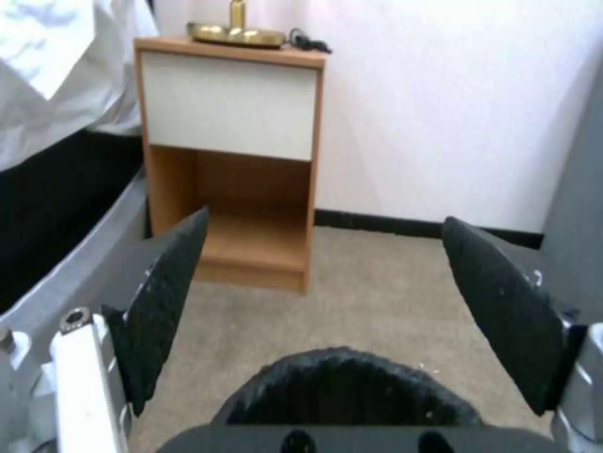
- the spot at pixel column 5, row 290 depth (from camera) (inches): 15.7
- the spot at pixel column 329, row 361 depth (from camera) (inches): 11.8
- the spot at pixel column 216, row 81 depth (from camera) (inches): 24.6
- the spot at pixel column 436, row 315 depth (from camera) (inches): 31.2
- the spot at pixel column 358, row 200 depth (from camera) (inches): 41.5
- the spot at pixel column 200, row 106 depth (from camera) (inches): 25.3
